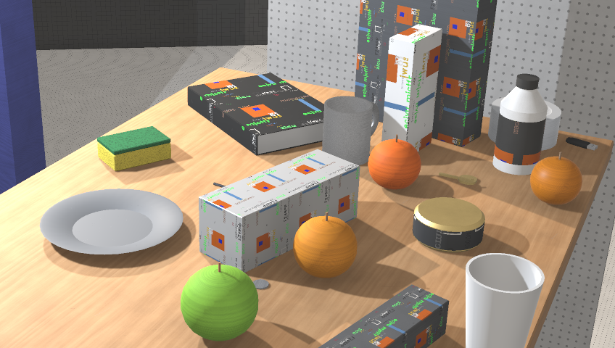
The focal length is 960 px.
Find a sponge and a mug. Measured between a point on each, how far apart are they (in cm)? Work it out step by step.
Sponge: at (134, 148), depth ≈ 130.5 cm
Mug: at (349, 127), depth ≈ 132.2 cm
Difference across the image ≈ 29.4 cm
Depth difference = 132.2 − 130.5 = 1.7 cm
Distance = √(difference across the image² + depth difference²) = √(29.4² + 1.7²) = 29.4 cm
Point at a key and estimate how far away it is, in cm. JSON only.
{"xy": [462, 178], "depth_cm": 131.7}
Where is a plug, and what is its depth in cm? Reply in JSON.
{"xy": [581, 143], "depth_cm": 143.8}
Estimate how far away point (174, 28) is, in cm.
388.9
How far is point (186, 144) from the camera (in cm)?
139.5
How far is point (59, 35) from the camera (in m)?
3.809
